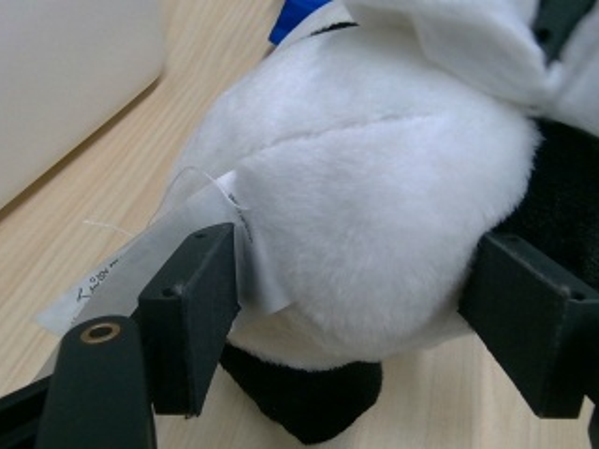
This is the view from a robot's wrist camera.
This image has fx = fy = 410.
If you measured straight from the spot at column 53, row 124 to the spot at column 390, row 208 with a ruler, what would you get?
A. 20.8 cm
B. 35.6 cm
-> A. 20.8 cm
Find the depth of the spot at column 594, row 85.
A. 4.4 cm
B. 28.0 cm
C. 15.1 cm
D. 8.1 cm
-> D. 8.1 cm
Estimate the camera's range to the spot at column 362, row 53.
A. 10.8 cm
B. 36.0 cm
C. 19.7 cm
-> A. 10.8 cm
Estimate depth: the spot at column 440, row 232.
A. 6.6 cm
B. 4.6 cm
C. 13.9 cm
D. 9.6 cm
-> D. 9.6 cm
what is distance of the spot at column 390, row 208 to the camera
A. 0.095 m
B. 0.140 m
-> A. 0.095 m
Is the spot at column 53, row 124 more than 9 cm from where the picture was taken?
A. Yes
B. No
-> A. Yes
